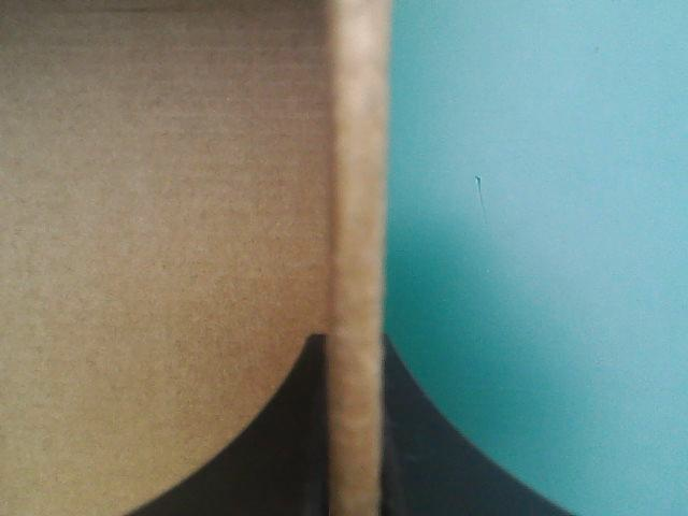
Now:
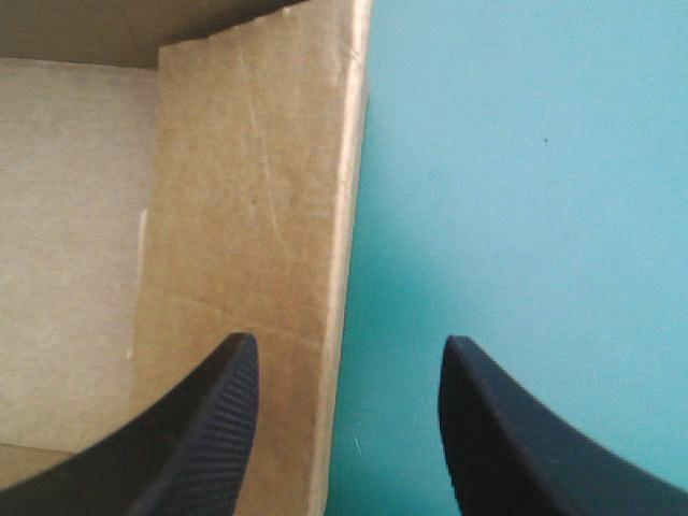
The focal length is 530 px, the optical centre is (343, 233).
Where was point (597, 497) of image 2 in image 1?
on the gripper
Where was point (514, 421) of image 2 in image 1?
on the gripper
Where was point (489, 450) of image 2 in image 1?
on the gripper
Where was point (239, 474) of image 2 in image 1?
on the gripper
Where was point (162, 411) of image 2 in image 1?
on the gripper
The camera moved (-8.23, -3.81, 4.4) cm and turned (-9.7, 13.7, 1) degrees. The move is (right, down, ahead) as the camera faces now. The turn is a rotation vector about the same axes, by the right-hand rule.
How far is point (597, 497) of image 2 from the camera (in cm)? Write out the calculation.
Same point in image 1: it moves with the camera, so can't triangulate
Depth by eye ~ 6.3 cm
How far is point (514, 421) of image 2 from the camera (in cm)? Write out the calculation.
Same point in image 1: it moves with the camera, so can't triangulate
Depth by eye ~ 8.4 cm
